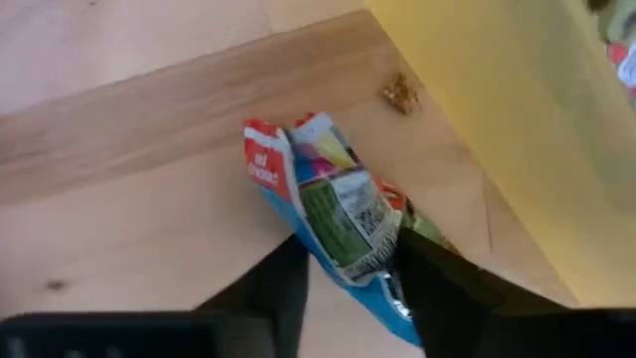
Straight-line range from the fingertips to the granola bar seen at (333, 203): 3.0 centimetres.
